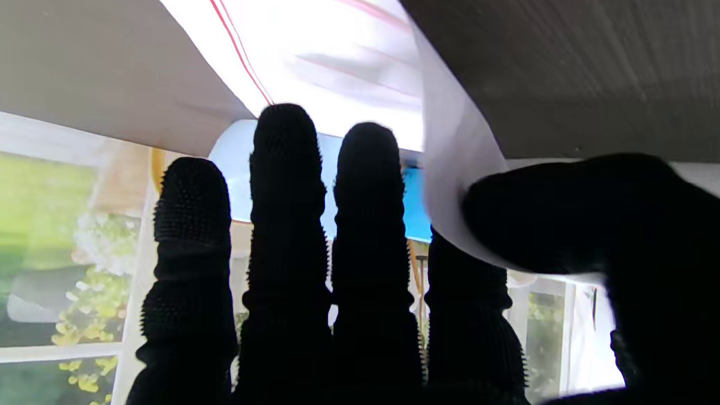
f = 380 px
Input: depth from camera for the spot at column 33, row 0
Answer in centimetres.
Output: 10.1
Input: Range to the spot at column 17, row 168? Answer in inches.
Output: 13.6
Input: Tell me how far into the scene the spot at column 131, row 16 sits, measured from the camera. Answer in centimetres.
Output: 10.5
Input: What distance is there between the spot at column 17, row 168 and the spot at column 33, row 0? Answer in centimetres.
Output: 34.1
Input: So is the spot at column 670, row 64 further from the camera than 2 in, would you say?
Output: Yes.
